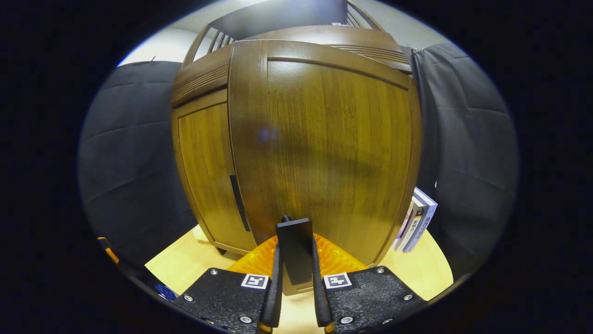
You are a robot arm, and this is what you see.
Tell me how far into the scene the spot at (240, 156) sits, measured from the camera. Round it. Reply in plain English. -> About 12 cm.
From this vantage point, how far off is the spot at (186, 241)? Round it. Reply in plain English. -> That's 42 cm.
How do the spot at (356, 188) and the spot at (296, 113) compare, which is closer to the camera? Reply in plain English. -> That would be the spot at (296, 113).
